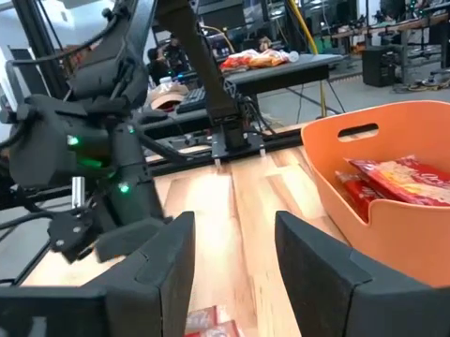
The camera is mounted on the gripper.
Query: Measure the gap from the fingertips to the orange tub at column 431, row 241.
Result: Approx. 199 mm.
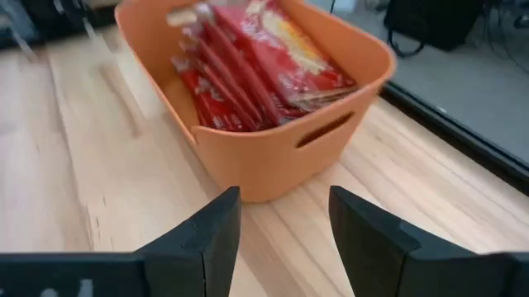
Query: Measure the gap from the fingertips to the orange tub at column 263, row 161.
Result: Approx. 98 mm.
